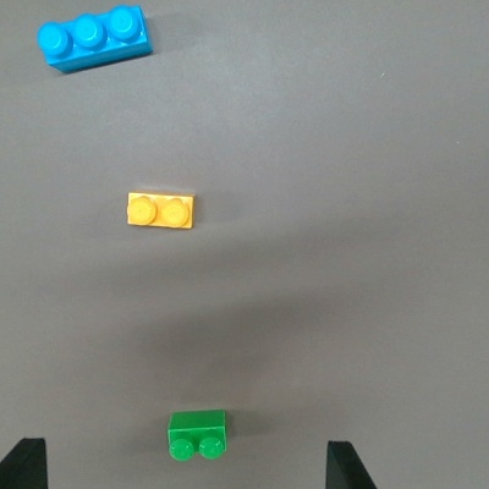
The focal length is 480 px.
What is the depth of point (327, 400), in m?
0.549
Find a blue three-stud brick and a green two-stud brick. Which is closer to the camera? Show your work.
Blue three-stud brick: at (94, 37), depth ≈ 40.9 cm
Green two-stud brick: at (197, 435), depth ≈ 51.4 cm
Comparison: 40.9 < 51.4
Answer: blue three-stud brick
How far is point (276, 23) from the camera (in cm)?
45.4
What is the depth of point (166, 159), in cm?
48.4
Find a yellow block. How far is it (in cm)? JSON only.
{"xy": [163, 209], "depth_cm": 46.0}
